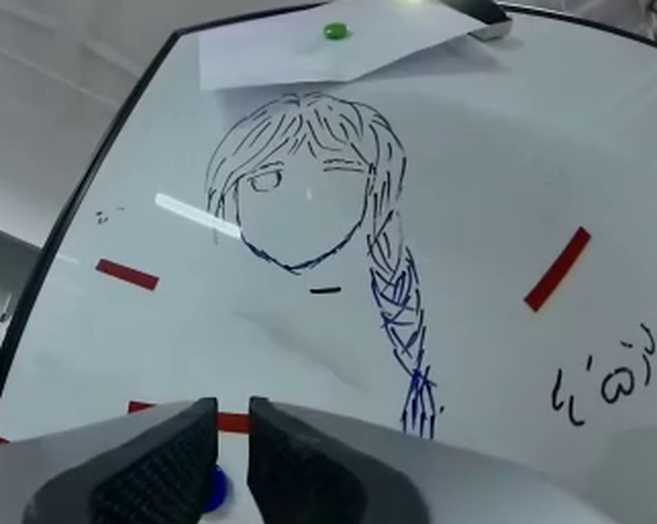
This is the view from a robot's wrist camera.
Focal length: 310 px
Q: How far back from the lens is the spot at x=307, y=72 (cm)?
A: Roughly 27.8 cm.
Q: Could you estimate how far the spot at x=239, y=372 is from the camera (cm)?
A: It's 16.2 cm away.
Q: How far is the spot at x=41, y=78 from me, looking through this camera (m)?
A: It's about 1.697 m away.
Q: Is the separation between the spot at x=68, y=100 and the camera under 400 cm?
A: yes
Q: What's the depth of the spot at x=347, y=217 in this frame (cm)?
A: It's roughly 20.7 cm from the lens.
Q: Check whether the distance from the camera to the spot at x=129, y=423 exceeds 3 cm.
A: yes
